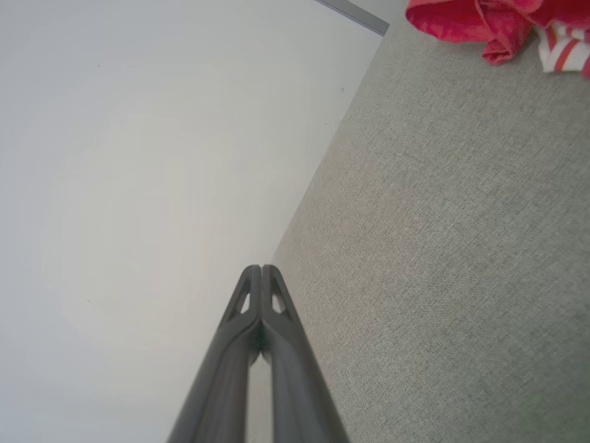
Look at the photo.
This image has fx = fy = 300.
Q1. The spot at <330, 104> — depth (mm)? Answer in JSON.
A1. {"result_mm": 607}

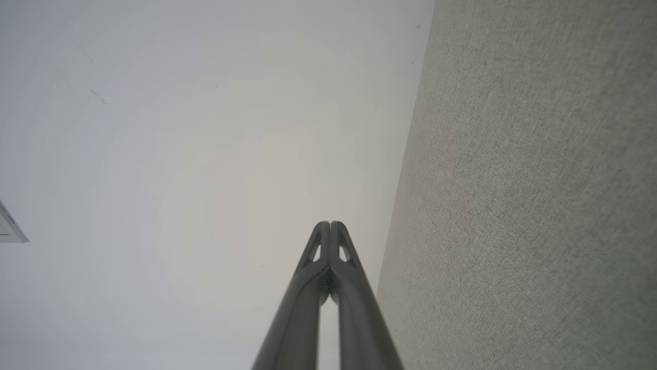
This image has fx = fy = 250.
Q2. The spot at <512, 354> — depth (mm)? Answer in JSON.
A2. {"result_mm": 156}

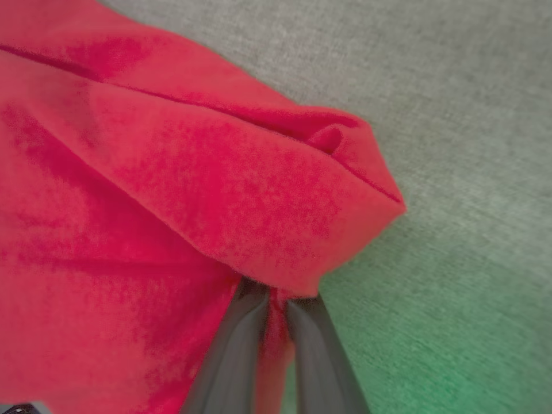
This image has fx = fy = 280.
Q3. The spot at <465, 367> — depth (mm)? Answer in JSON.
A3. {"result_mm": 78}

